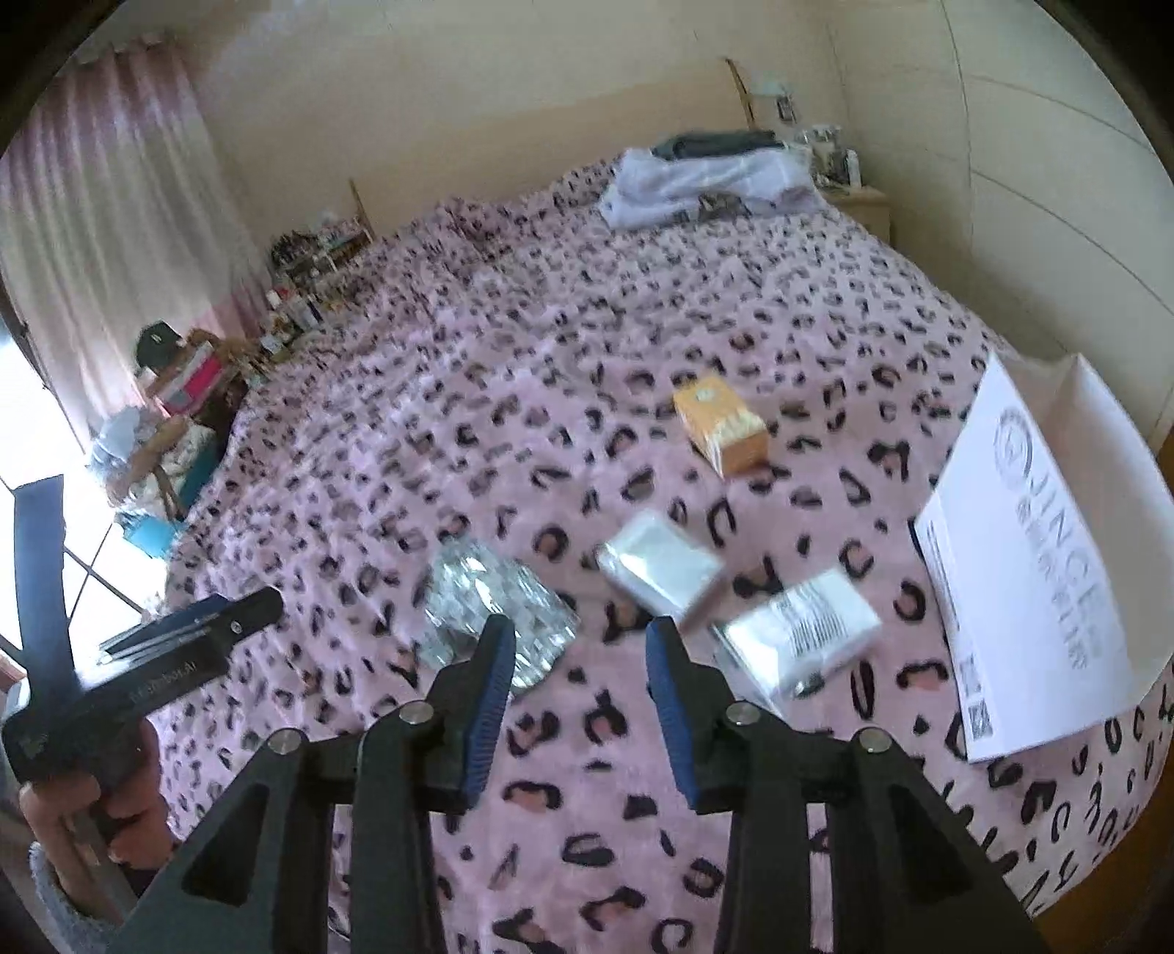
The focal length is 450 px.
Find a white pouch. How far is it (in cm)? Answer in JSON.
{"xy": [657, 566], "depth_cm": 32.0}
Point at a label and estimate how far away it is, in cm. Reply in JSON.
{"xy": [804, 635], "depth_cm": 25.4}
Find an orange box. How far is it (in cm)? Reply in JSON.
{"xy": [723, 426], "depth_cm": 34.8}
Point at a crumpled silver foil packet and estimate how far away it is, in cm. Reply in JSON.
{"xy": [496, 599], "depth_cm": 33.7}
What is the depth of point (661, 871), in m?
0.211
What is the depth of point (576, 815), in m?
0.251
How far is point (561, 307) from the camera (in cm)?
65.8
